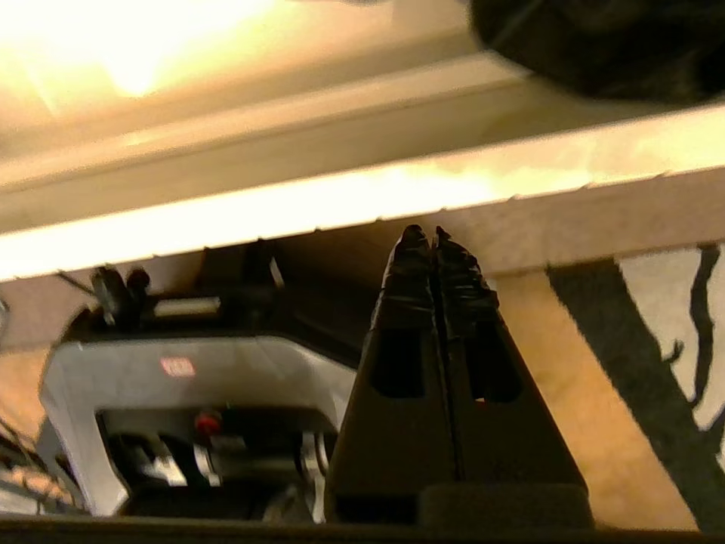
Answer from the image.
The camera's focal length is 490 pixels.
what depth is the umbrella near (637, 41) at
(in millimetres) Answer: about 151 mm
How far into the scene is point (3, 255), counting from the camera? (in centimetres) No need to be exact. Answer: about 20 cm
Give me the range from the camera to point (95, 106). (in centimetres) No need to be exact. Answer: about 28 cm
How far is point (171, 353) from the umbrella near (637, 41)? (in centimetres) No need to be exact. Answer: about 45 cm
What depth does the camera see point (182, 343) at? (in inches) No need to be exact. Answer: about 18 in
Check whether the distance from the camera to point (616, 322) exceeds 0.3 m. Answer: yes
